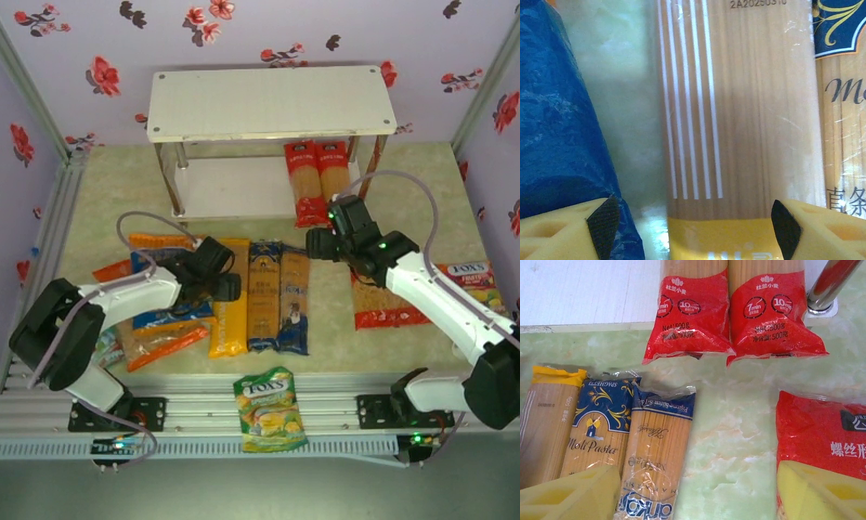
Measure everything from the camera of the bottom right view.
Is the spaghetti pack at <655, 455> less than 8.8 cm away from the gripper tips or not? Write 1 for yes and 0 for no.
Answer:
0
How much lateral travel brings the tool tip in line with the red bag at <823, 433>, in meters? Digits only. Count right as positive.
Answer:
+0.126
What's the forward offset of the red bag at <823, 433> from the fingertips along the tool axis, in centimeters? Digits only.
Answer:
10.2
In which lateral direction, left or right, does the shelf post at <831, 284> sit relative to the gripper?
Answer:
right
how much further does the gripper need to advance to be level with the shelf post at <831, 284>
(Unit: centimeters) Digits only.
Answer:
13.4
